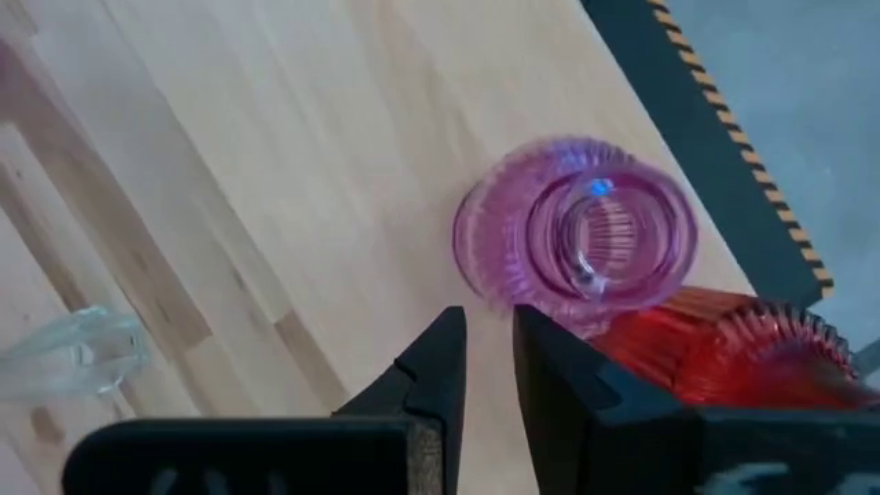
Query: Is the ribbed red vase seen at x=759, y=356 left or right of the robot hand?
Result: Right
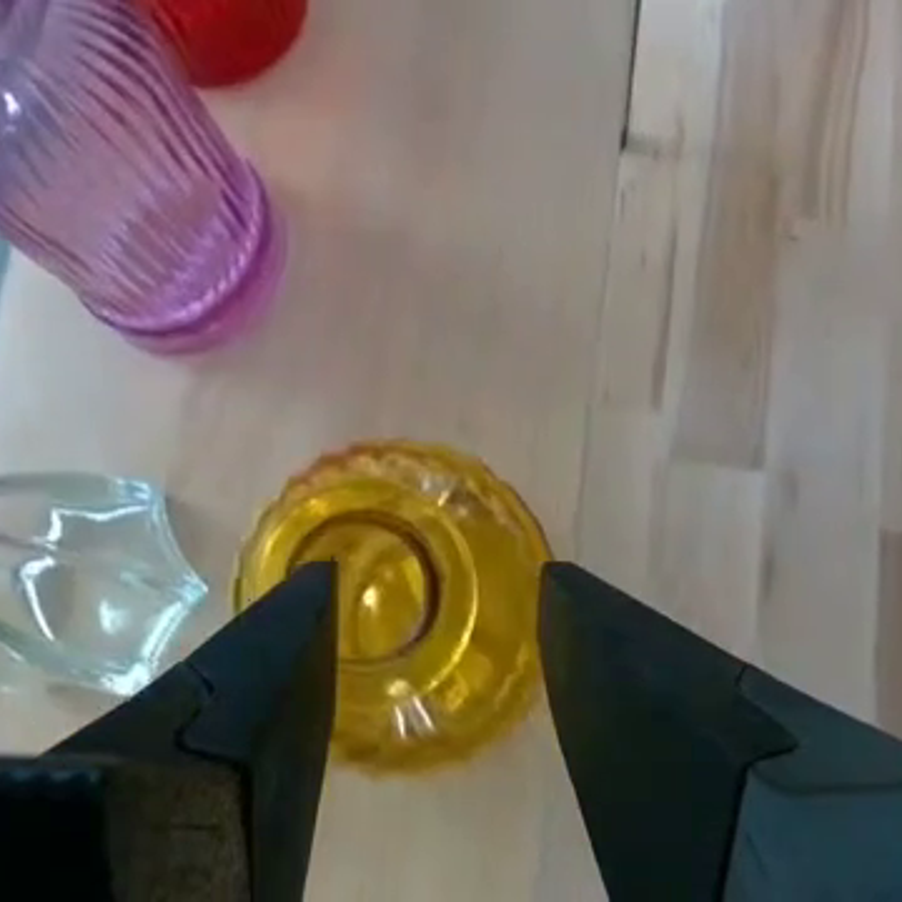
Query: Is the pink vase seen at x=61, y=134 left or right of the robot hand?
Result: Left
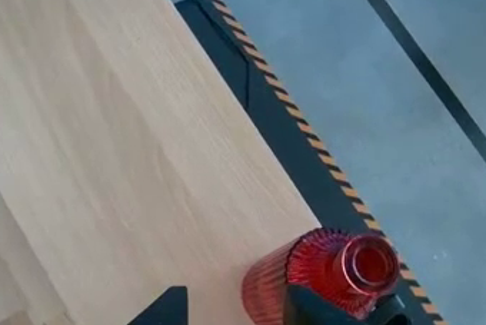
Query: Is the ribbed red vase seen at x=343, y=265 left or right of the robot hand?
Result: Right
